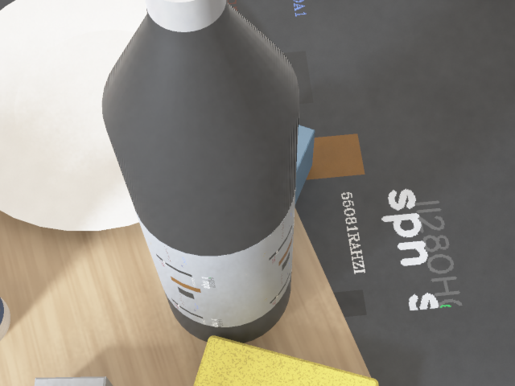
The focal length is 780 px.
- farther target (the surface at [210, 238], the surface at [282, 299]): The surface at [282, 299].
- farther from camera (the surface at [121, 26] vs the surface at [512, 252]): The surface at [121, 26].
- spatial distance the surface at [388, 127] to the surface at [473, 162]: 7 cm.
